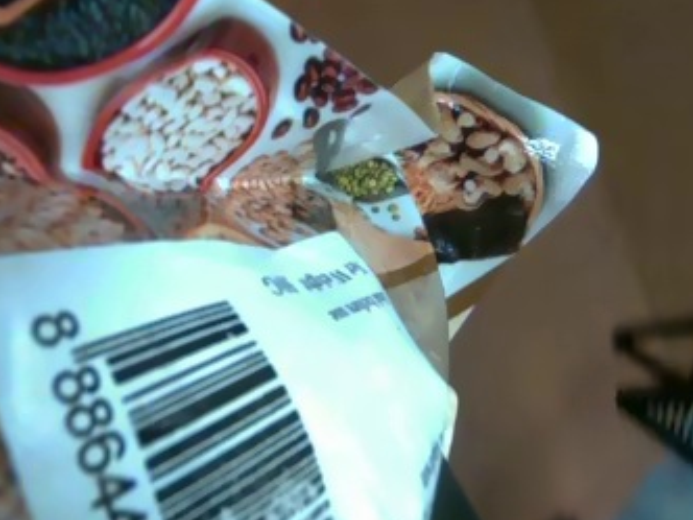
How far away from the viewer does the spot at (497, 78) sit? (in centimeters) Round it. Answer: 92
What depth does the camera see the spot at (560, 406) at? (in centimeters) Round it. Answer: 85
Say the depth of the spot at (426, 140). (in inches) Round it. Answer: 7
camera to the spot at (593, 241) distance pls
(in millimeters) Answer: 1010
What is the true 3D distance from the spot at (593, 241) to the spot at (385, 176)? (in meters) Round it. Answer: 0.90
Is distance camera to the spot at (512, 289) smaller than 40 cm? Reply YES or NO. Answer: NO
